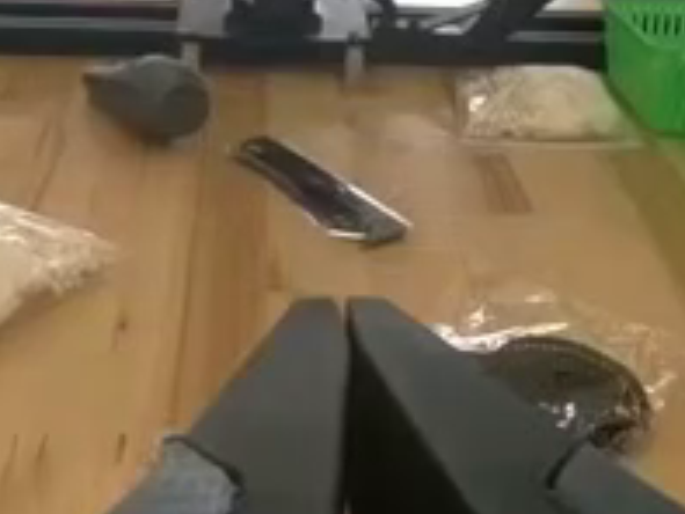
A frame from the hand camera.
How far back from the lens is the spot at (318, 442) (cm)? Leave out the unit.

7.5

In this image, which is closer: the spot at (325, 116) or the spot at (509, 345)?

spot at (509, 345)

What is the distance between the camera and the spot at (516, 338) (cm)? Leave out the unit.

46.4

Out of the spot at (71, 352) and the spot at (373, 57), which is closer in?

spot at (71, 352)

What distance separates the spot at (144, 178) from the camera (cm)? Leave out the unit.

57.5

